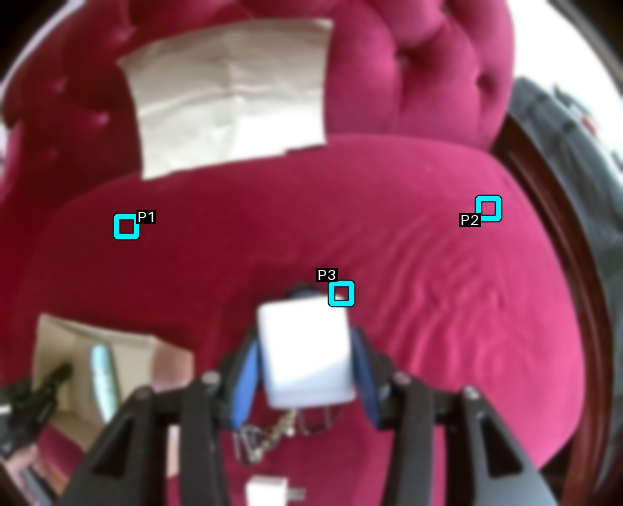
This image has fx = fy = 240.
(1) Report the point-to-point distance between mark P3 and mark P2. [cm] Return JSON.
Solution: {"estimate_cm": 27.3}
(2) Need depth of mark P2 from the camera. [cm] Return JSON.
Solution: {"estimate_cm": 27.9}
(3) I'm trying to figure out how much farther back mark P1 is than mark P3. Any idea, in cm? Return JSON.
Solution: {"estimate_cm": 4.9}
